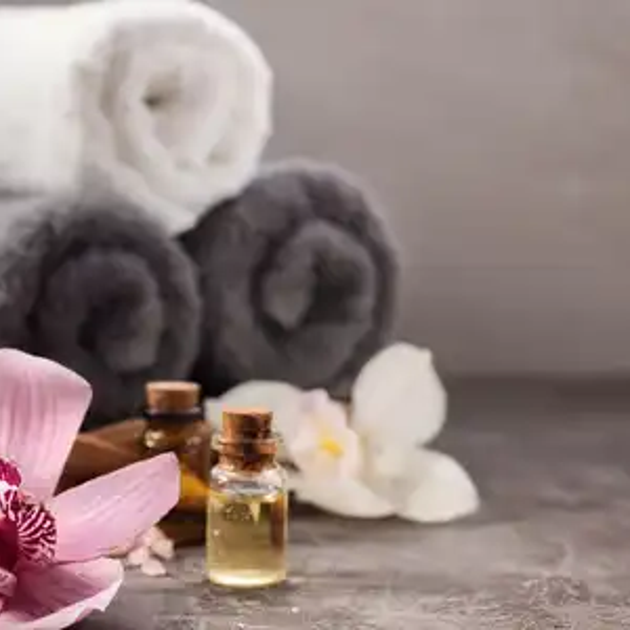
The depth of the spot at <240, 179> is 104 centimetres.
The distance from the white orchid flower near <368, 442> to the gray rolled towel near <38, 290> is 16 centimetres.
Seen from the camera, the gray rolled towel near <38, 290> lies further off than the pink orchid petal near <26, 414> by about 14 centimetres.
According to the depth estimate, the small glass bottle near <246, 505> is 84 centimetres from the camera.
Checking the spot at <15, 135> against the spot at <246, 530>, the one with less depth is the spot at <246, 530>.
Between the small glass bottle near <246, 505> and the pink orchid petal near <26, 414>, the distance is 9 centimetres.
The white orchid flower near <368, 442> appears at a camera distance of 99 centimetres.
